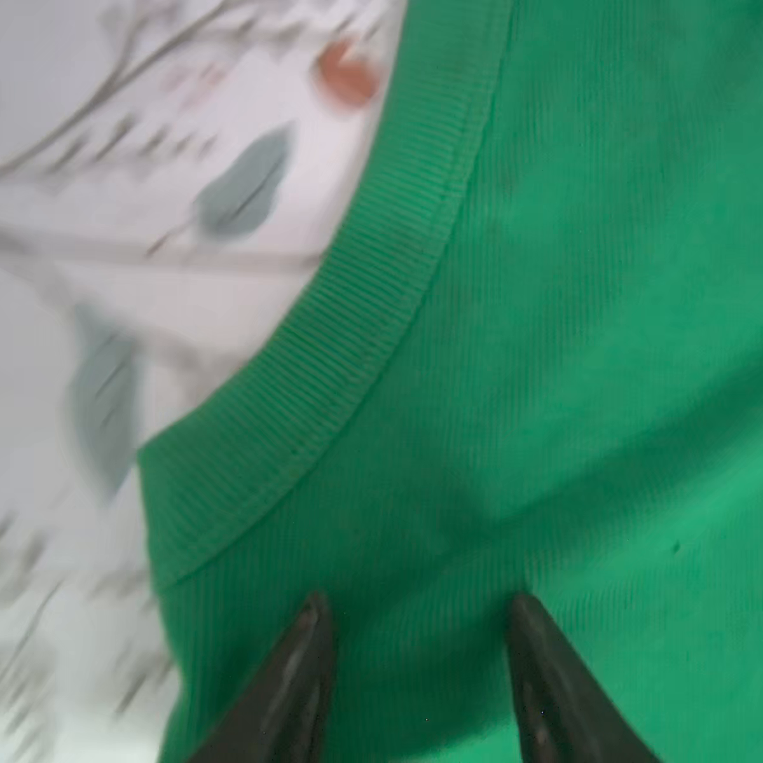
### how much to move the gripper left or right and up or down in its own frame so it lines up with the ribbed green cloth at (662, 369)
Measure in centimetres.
right by 6.0 and up by 4.2

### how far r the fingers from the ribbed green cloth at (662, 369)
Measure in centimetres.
8.0

